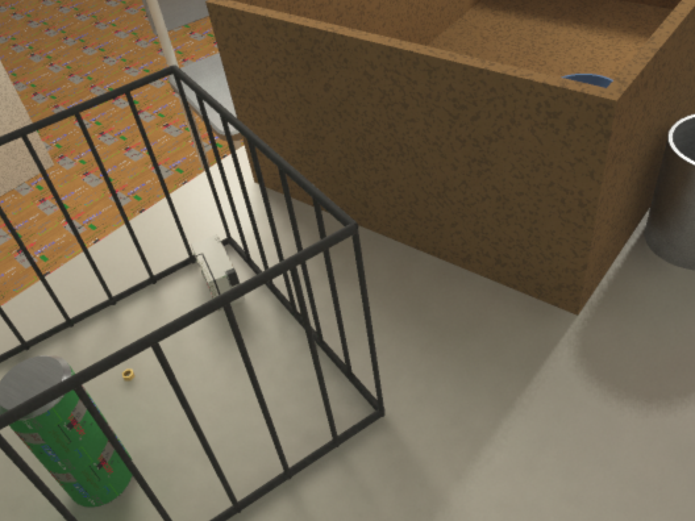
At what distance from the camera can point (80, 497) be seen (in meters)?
0.521

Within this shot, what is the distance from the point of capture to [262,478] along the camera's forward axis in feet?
1.763

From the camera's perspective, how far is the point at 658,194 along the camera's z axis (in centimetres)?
62.8

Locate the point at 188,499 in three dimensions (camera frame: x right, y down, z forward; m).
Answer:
(-0.124, 0.186, 0.532)

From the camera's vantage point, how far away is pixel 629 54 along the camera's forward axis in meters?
0.910

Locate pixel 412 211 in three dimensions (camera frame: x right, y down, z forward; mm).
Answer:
(63, -48, 667)

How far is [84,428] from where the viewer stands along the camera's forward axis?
0.481 metres

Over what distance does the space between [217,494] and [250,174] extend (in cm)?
41.1

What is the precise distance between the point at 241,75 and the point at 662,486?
0.526 metres

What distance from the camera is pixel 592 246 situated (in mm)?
564

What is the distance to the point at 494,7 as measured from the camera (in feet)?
3.453

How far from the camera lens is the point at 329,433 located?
1.835 ft

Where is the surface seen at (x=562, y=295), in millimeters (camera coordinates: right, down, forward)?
(191, 31, 611)

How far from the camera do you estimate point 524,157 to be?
0.541 m
